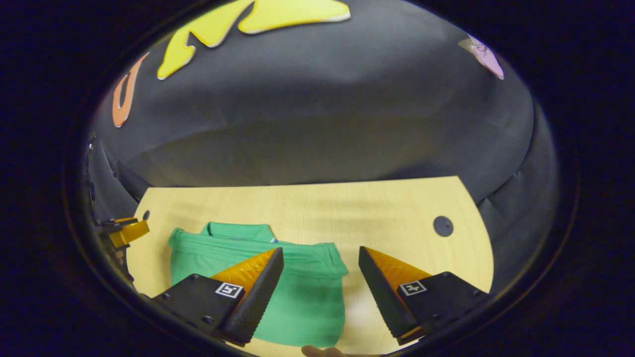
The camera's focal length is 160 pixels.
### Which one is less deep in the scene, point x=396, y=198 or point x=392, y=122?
Point x=392, y=122

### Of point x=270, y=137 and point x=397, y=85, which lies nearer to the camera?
Point x=397, y=85

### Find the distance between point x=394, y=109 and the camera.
7.8 inches

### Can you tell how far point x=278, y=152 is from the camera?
10.9 inches

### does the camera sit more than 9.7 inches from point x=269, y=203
Yes

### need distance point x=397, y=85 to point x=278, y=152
9.4 inches

